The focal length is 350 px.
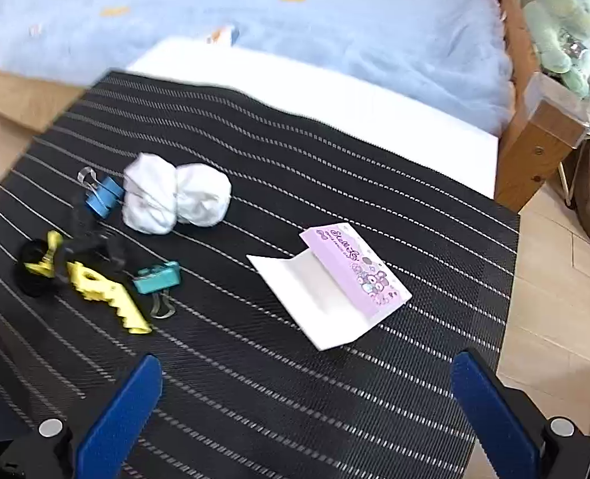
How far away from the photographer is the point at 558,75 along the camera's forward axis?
2.177ft

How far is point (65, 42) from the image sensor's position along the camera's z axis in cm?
50.8

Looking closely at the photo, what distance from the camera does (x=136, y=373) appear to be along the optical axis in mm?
90

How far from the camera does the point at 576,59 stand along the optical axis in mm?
618

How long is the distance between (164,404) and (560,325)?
3.038 feet

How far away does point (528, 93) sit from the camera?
28.3 cm

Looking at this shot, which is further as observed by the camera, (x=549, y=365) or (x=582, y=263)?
(x=582, y=263)

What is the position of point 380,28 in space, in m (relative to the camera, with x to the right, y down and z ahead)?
(0.148, -0.374, 0.528)

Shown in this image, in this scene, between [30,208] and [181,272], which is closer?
[181,272]

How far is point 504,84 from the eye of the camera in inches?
14.76

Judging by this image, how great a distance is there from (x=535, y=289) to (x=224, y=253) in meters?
0.85

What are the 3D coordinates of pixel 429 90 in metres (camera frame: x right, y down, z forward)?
(0.151, -0.171, 0.353)

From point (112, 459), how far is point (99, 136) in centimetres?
28.0

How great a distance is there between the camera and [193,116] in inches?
10.82

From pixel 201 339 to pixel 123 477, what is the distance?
9.5 cm

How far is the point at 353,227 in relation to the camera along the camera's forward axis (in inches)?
9.08

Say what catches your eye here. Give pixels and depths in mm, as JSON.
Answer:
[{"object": "white crumpled wad", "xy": [176, 197], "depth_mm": 201}]

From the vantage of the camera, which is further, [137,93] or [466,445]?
[137,93]
